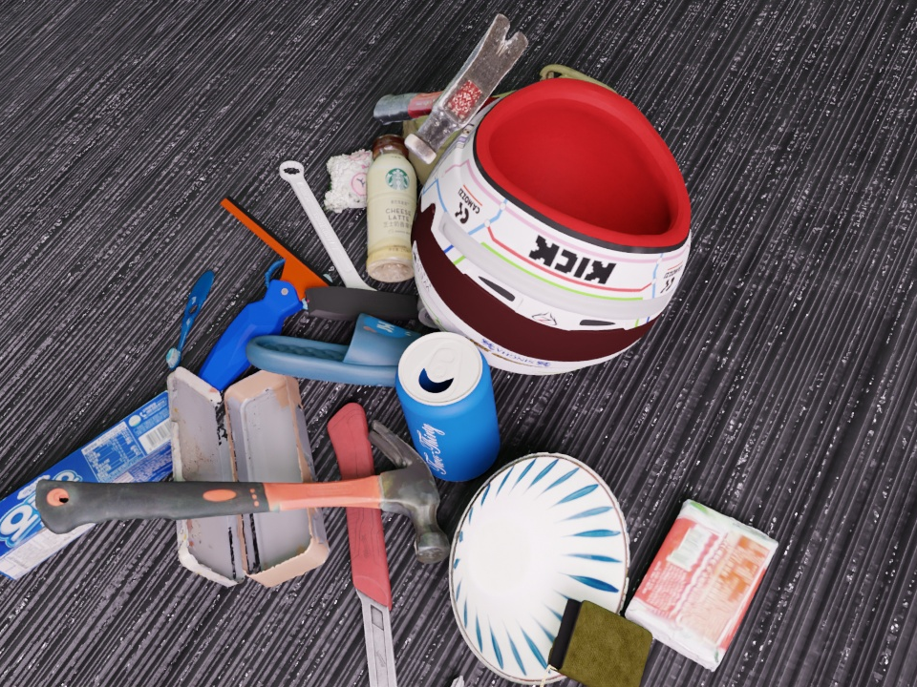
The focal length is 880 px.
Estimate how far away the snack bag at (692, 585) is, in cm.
70.1
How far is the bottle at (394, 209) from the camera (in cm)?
95.3
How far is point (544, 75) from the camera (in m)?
0.94
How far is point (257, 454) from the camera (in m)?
0.75
